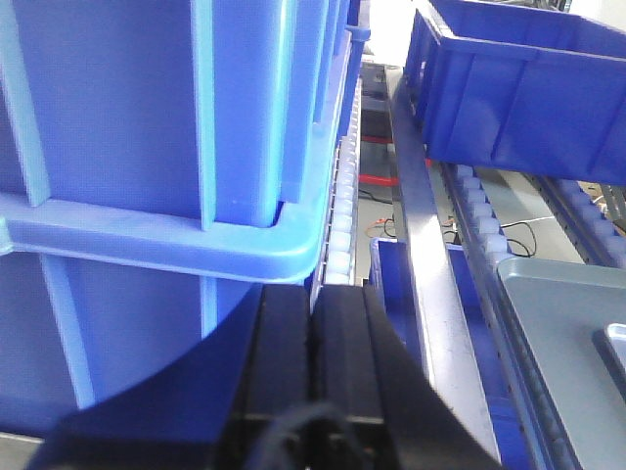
Q: What's the 3D distance the spot at (292, 138) to the spot at (370, 352) in inches?
A: 5.8
Q: What's the 3D distance the spot at (301, 126) to the spot at (248, 114) in inches?
A: 1.5
Q: What's the 3D distance the spot at (124, 292) to the spot at (550, 403) in inches?
A: 11.3
Q: Guess how far the spot at (124, 292) is from the lens. Give it in inches.
A: 8.9
Q: How much extra depth does the spot at (248, 114) have over the spot at (417, 375) in inches?
A: 4.2
Q: Work out how far the spot at (550, 403) is from the camera's viewpoint. Give it in inches.
A: 13.1
Q: How far away from the viewer does the spot at (292, 138) sit in inches?
A: 8.7
Q: Checking: how far is the spot at (301, 126) from my camera right now in inches?
A: 8.7
